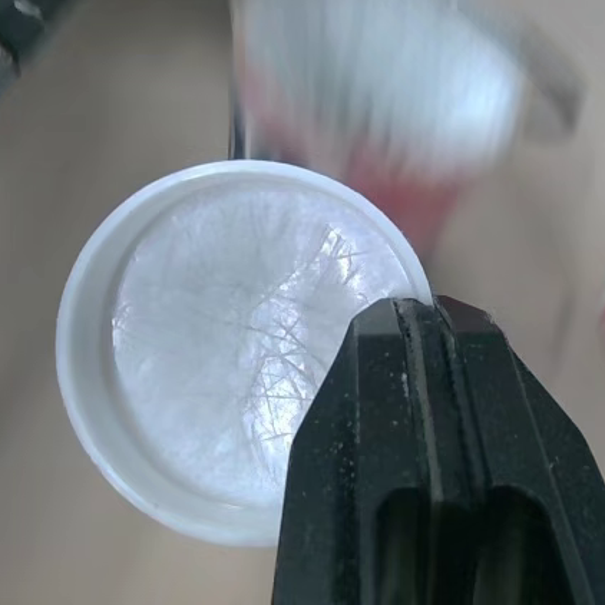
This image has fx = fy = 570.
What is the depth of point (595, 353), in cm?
27.8
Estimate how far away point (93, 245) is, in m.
0.101
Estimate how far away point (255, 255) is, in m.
0.109
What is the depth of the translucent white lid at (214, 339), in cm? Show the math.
Actual size ≈ 6.7 cm
Opposite edges: (117, 492), (320, 175)
Size in the image = √((320 − 117)² + (492 − 175)²) = 376 px
Depth = focal length × actual size ÷ size in the image = 570 × 6.7 ÷ 376 = 10.2 cm
